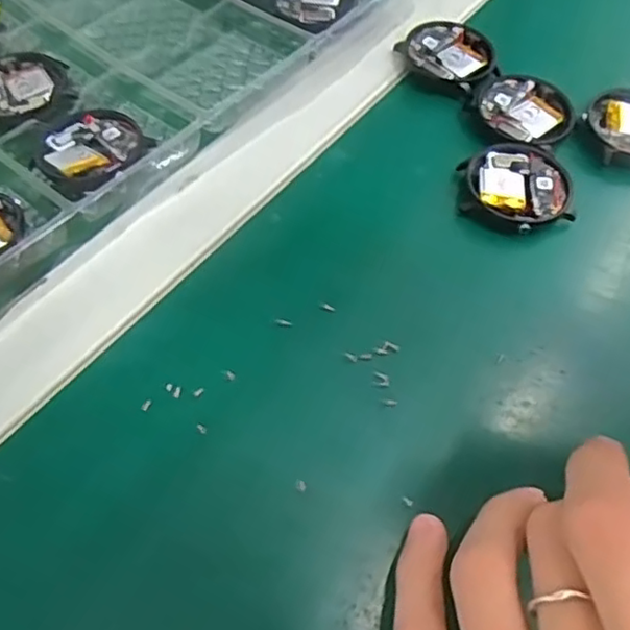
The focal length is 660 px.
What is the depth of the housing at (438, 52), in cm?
32.9
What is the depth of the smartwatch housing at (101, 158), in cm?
28.3
